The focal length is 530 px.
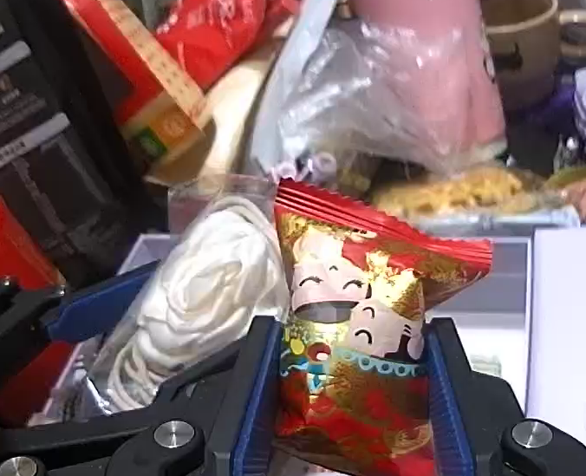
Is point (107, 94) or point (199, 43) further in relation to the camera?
point (199, 43)

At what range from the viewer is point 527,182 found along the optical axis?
0.263 meters

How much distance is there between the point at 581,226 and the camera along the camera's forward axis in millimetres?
208

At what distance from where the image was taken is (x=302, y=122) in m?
0.235

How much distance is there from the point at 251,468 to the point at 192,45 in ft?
1.162

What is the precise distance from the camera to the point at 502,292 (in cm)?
24.4

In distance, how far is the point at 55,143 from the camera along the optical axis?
292mm

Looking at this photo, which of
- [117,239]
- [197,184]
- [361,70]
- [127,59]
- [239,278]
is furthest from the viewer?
[117,239]

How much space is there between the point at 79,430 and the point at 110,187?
226mm

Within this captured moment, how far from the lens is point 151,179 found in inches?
12.88

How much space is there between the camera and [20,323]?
0.555ft

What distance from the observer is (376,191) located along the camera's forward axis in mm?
296

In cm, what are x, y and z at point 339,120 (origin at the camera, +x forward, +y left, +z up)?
(24.2, -2.1, 5.4)

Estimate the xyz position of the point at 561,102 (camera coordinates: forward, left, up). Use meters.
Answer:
(0.330, -0.186, 0.093)

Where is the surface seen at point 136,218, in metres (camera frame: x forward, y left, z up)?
(0.344, 0.104, 0.012)

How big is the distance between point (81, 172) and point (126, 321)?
0.155 metres

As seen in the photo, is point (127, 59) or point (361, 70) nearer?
point (361, 70)

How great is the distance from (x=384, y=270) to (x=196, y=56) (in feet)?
1.012

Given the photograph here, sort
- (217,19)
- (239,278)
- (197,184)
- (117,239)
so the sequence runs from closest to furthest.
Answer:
(239,278), (197,184), (117,239), (217,19)

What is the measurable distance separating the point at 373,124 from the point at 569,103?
16.9 cm

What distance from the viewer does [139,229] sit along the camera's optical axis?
1.148ft

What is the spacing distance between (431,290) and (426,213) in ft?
0.484

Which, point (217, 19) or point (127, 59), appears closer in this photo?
point (127, 59)
